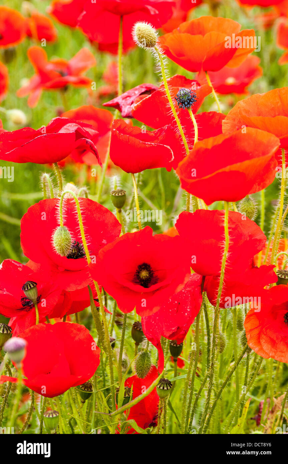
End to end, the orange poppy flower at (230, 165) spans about 7 centimeters.
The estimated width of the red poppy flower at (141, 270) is 7 centimeters.
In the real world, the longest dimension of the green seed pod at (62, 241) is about 2 centimeters.
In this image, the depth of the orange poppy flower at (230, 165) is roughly 50 centimeters.
